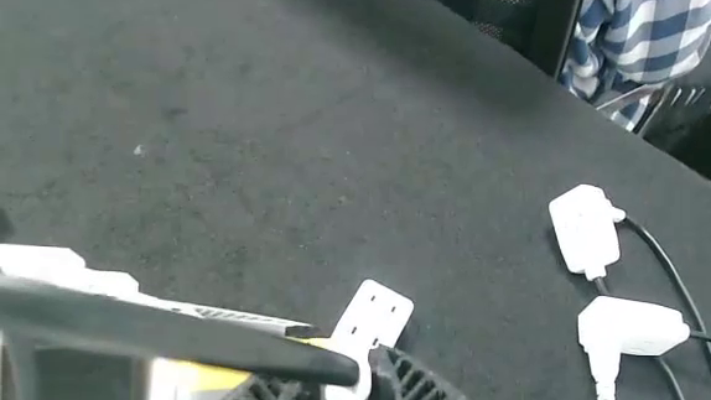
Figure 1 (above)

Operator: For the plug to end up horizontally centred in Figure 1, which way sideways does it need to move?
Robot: Left
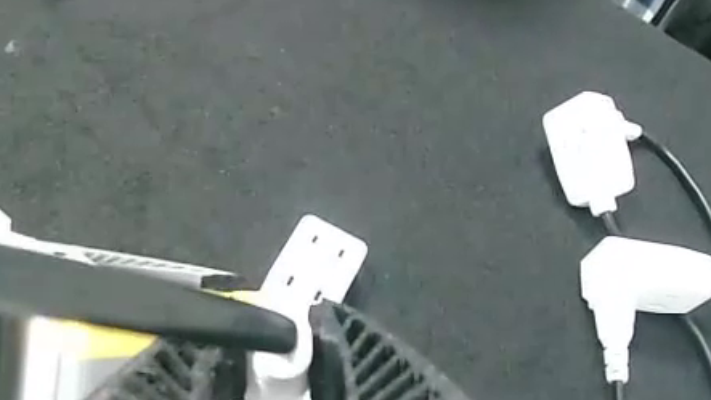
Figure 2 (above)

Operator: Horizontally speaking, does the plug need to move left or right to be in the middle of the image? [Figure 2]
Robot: Left
